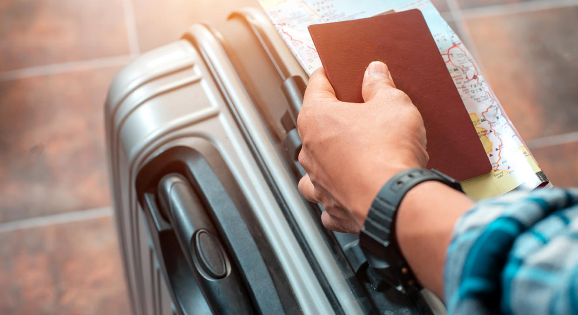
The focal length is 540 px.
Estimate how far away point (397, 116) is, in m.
0.287
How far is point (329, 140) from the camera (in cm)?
29.3
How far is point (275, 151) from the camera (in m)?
0.358
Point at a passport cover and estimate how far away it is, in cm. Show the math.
Position in the image: (409, 78)
Edges: (343, 21), (491, 167)
Span in pixels = sqrt((491 - 343)^2 + (167 - 21)^2) = 208 px
Actual span ≈ 12.8 cm
Distance from the camera = focal length * actual span / span in pixels = 540 * 12.8 / 208 = 33.2 cm
